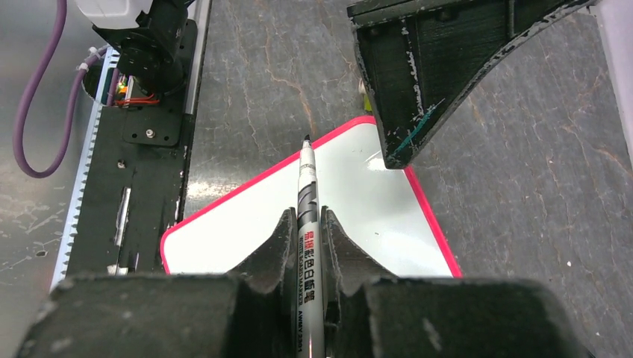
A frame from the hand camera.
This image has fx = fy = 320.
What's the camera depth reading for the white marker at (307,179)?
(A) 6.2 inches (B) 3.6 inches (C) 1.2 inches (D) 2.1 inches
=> A
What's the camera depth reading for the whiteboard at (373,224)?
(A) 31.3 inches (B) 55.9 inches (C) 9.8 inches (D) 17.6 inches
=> C
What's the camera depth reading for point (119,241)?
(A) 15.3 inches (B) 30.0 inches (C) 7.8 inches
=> A
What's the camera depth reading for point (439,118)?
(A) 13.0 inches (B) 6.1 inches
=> B
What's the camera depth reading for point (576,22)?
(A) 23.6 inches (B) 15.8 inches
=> A
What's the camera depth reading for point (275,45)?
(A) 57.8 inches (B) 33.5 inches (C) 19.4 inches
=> C
